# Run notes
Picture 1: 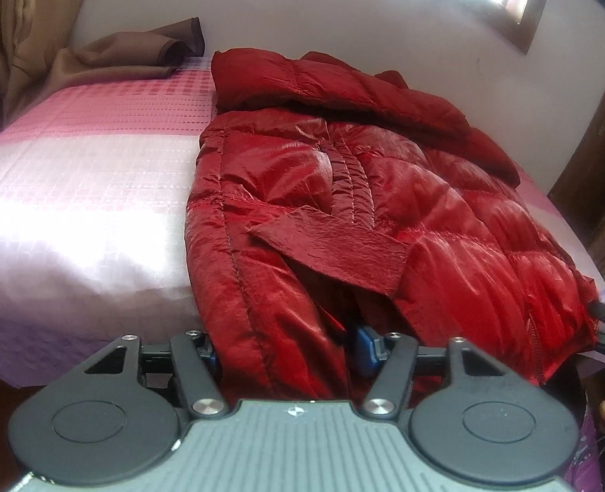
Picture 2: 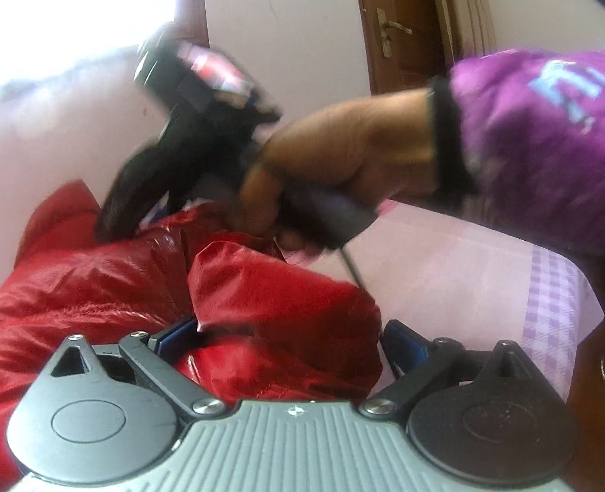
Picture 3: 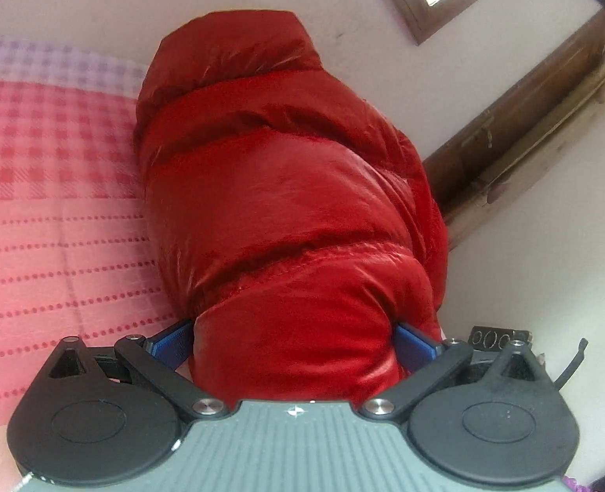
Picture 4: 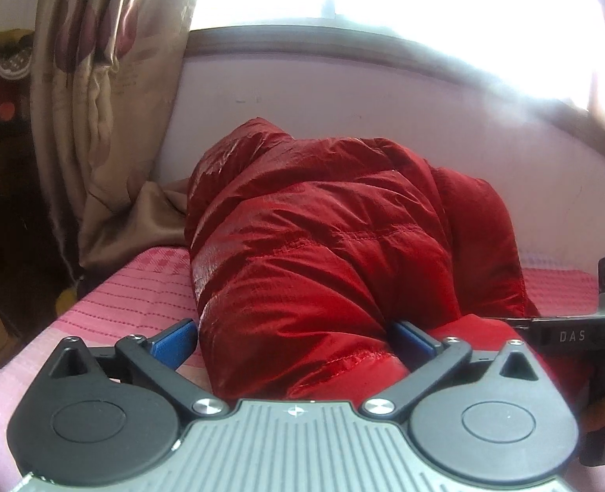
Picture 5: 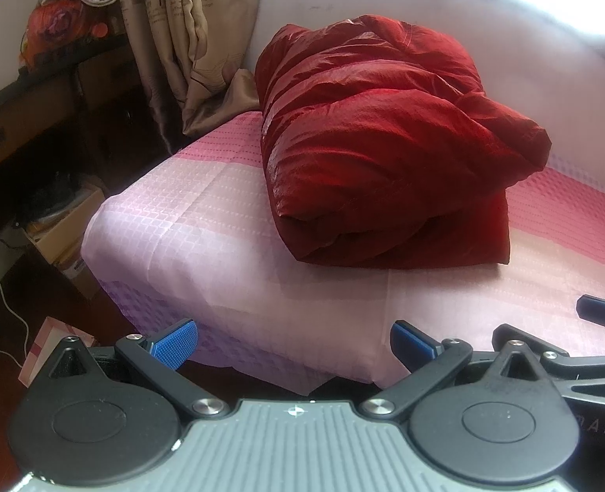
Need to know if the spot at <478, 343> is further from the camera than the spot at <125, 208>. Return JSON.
{"estimate": false}
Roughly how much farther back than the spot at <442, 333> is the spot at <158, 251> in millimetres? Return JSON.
{"estimate_mm": 101}
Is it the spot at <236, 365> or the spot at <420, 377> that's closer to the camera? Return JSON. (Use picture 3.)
{"estimate": "spot at <420, 377>"}
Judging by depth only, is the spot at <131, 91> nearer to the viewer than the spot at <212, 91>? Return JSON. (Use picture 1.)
{"estimate": true}
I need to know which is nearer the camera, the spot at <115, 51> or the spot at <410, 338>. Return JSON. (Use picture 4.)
{"estimate": "spot at <410, 338>"}
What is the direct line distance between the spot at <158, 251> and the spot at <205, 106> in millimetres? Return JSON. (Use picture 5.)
{"estimate_mm": 671}
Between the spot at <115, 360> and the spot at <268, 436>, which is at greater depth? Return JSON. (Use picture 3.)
{"estimate": "spot at <115, 360>"}
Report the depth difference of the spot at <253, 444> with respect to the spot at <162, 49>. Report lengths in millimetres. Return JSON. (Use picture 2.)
{"estimate_mm": -100}
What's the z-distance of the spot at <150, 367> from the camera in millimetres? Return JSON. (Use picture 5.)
{"estimate_mm": 72}
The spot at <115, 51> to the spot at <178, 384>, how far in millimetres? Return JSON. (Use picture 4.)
{"estimate_mm": 641}
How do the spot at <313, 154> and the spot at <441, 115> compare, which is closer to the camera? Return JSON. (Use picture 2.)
{"estimate": "spot at <441, 115>"}
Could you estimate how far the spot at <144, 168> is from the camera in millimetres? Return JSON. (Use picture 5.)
{"estimate_mm": 1277}
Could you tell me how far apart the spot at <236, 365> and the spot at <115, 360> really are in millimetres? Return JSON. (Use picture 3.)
{"estimate_mm": 51}
